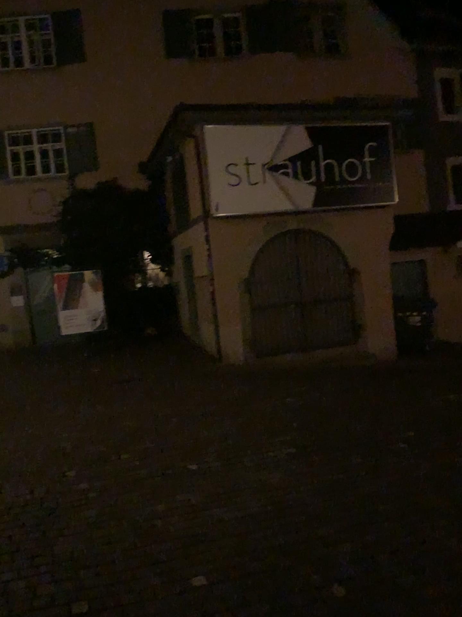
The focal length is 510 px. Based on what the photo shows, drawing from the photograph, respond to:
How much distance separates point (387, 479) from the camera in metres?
4.00

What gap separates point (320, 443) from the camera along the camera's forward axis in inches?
193

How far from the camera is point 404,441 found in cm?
490

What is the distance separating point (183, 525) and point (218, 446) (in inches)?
62.4

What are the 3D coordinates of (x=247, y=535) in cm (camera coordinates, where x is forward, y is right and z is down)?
(317, 11, 145)

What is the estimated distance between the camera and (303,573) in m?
2.74

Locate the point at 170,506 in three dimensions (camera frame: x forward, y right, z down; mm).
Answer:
(3619, -418, 1446)

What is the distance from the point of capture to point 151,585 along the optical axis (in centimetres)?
267

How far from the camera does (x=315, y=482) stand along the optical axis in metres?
3.98

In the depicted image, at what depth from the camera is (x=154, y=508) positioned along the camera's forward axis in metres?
3.59

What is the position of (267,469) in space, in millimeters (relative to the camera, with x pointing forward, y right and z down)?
(4258, 310, 1400)

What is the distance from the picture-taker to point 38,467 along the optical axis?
14.5 ft

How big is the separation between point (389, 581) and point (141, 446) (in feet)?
9.32

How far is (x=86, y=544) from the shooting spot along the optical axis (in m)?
3.11
